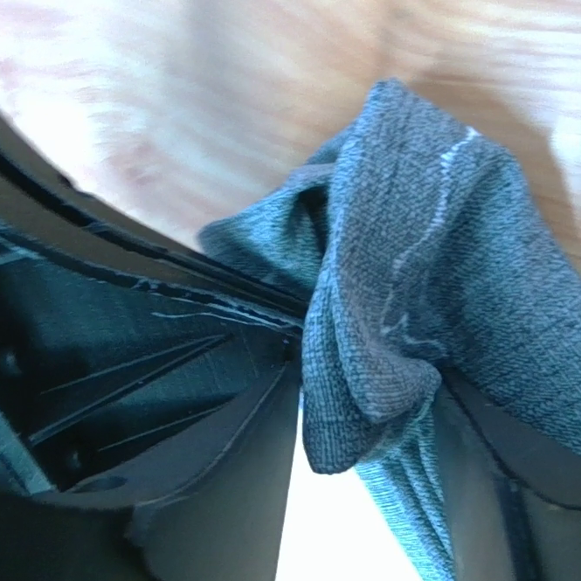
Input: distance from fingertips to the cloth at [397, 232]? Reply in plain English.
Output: It's 1.8 inches.
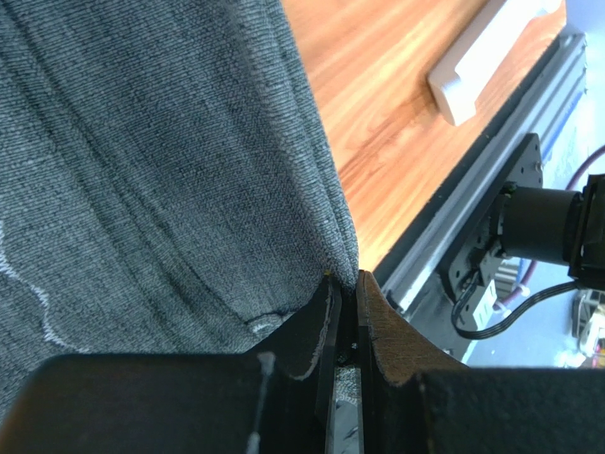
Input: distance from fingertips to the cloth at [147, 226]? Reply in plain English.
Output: It's 3.1 inches.
